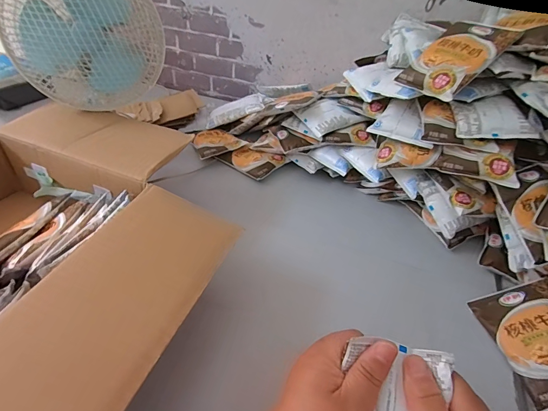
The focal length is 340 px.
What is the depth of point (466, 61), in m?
0.449
